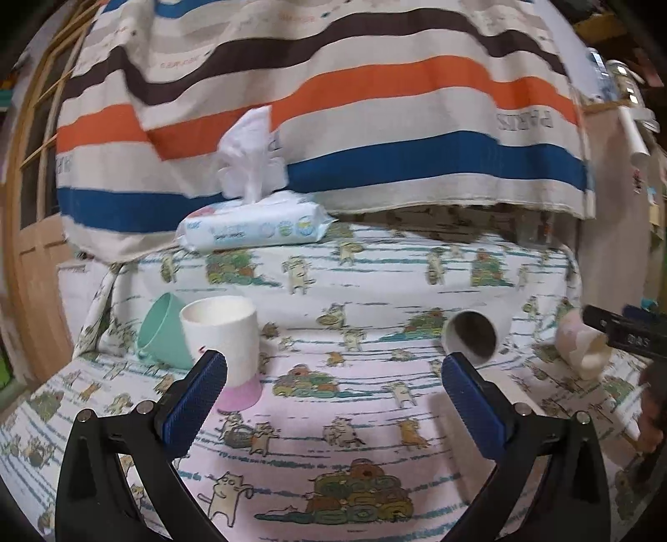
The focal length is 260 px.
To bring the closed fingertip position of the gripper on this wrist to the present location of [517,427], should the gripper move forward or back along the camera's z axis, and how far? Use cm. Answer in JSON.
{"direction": "back", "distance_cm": 7.7}

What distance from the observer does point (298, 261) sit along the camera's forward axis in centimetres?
33.6

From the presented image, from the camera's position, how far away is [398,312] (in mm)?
358

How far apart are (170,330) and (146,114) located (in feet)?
1.17

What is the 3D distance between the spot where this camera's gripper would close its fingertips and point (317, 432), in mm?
132

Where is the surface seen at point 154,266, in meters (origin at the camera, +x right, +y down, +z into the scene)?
(-0.270, -0.017, 0.321)

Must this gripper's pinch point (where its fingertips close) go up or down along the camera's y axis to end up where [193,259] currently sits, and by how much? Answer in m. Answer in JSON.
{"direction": "up", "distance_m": 0.061}

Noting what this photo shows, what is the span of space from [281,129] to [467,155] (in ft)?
0.93

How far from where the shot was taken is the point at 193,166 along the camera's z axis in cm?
34.8

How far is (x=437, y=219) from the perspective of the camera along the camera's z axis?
49.8 centimetres

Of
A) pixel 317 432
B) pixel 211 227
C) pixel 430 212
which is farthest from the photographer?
pixel 430 212

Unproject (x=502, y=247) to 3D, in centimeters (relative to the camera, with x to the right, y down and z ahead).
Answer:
(29.5, -5.3, 37.0)

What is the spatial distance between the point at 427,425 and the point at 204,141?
0.48m

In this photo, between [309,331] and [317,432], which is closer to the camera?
[317,432]

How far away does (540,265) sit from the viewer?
372mm

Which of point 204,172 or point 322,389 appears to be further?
point 204,172

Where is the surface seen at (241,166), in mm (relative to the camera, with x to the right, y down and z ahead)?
(-124, -153, 312)

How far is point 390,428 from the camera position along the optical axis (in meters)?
0.21

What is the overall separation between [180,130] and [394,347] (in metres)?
0.47

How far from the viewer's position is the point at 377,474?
157 mm

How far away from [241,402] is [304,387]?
0.08 meters

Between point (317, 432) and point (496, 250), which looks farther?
point (496, 250)

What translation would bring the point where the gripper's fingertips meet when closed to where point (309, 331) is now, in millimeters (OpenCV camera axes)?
(-32, 42, 229)

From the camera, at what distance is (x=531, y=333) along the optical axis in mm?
384

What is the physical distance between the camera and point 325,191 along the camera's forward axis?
0.40m

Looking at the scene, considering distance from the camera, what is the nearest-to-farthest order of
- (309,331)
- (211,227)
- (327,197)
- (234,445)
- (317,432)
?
(234,445) < (317,432) < (211,227) < (309,331) < (327,197)

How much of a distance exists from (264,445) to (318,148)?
0.40m
